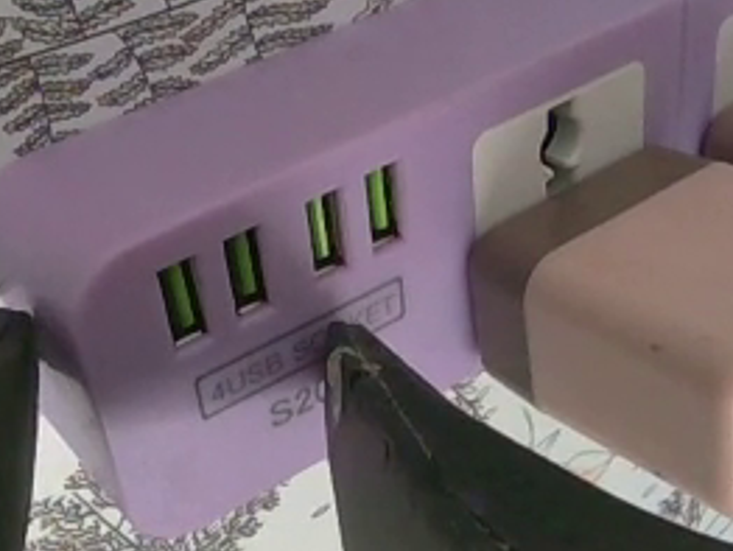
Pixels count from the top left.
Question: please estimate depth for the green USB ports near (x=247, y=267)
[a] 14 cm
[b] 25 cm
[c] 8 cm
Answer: [a] 14 cm

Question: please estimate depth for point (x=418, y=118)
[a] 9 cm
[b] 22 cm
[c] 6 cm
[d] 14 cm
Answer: [d] 14 cm

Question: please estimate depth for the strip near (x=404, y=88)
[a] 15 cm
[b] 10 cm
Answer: [a] 15 cm

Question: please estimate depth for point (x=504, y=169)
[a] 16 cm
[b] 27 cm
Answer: [a] 16 cm

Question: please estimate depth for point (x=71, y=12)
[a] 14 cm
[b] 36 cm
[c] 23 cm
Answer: [a] 14 cm

